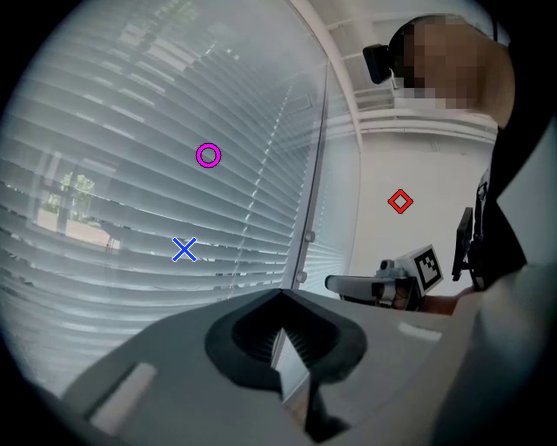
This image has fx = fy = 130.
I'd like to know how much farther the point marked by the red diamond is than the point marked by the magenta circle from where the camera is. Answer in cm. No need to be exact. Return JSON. {"estimate_cm": 95}
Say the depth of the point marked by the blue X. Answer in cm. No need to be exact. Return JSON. {"estimate_cm": 15}
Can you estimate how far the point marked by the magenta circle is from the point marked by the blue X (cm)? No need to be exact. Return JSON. {"estimate_cm": 13}
